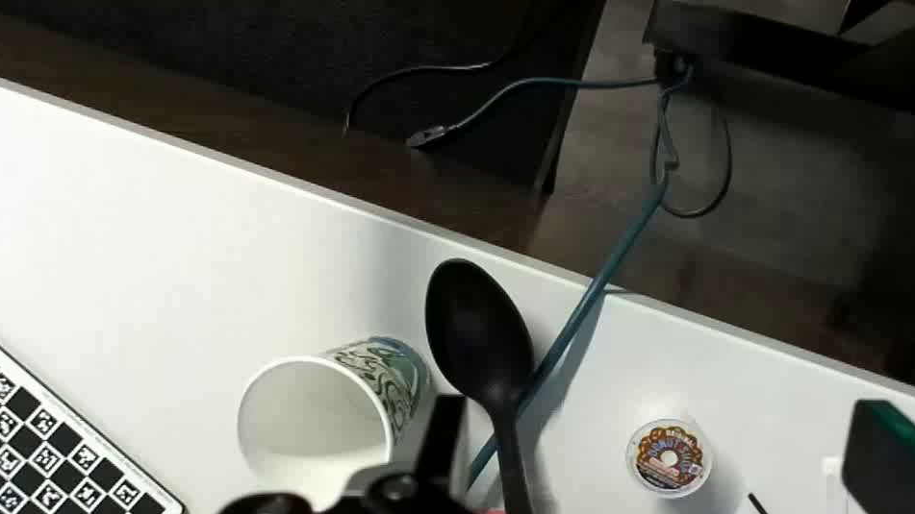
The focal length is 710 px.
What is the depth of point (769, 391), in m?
0.442
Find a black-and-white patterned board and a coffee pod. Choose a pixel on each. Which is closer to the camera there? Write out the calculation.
Black-and-white patterned board: at (19, 499), depth ≈ 54.9 cm
Coffee pod: at (670, 459), depth ≈ 41.7 cm
Comparison: 41.7 < 54.9
Answer: coffee pod
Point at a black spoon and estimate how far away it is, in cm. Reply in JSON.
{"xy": [480, 336], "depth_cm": 41.7}
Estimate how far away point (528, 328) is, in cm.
46.0
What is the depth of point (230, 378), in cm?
50.7
